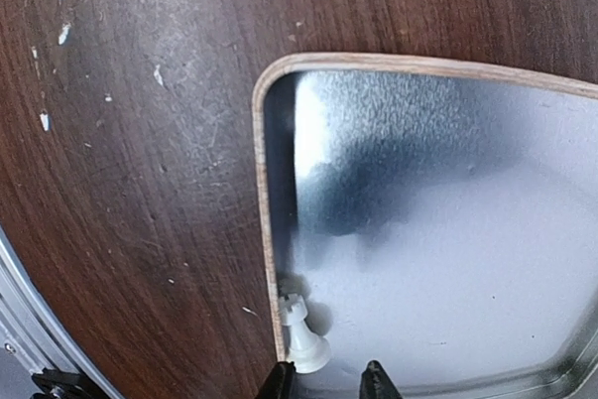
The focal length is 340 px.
- the small white plastic chessman at pixel (309, 350) side-to-side offset from the fingertips: 0.6 cm to the left.
- sensor-to-small white plastic chessman at pixel (309, 350) distance: 11.6 cm.
